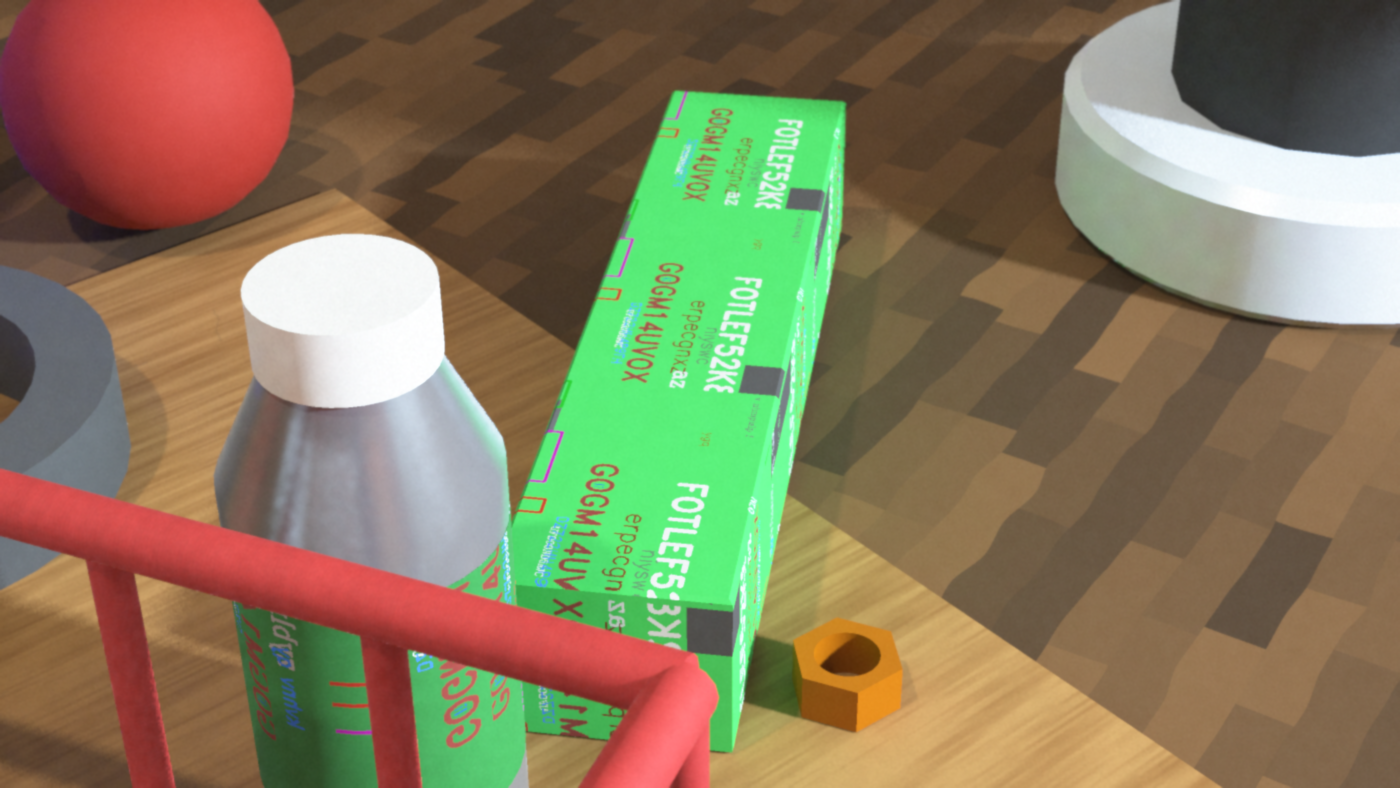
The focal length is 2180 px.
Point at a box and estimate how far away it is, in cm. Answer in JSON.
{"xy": [687, 398], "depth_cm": 44.0}
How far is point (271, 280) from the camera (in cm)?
33.5
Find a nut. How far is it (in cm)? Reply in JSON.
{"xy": [844, 692], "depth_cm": 40.8}
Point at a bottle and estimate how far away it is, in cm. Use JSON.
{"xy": [370, 491], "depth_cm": 33.3}
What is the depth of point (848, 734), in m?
0.412
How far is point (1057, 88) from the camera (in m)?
0.647
